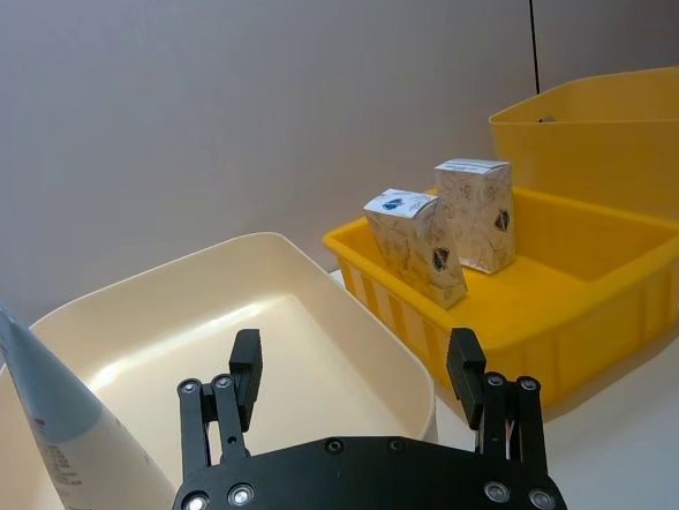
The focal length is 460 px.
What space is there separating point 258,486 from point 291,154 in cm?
39.2

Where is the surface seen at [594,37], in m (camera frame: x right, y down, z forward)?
(0.328, -0.280, 0.580)

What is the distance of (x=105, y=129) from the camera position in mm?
398

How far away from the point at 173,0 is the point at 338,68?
162 millimetres

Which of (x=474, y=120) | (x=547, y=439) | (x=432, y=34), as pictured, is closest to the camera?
(x=547, y=439)

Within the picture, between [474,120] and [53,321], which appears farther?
[474,120]

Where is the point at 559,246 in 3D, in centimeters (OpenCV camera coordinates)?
(18.9, -0.7, 38.8)

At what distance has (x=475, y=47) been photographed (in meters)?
0.519

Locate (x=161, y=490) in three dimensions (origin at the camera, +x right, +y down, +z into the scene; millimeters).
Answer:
(-94, 125, 237)

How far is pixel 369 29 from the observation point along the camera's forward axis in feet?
1.520

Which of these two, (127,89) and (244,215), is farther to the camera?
(244,215)

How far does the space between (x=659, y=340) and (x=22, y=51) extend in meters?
0.520

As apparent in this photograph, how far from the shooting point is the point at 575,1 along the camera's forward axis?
0.553 m

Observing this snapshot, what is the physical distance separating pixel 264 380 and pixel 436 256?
0.173 meters

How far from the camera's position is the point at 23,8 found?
35.2 centimetres

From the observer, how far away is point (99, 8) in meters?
0.370

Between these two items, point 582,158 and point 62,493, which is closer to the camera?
point 62,493

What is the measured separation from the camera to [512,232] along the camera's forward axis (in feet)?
1.373

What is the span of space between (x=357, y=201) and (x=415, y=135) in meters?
0.101

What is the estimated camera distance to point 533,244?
1.368 ft

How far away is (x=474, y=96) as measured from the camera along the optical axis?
1.762 feet

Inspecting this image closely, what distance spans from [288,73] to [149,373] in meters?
0.318

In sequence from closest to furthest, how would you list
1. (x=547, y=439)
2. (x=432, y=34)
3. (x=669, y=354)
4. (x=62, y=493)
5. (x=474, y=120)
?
(x=62, y=493) → (x=547, y=439) → (x=669, y=354) → (x=432, y=34) → (x=474, y=120)
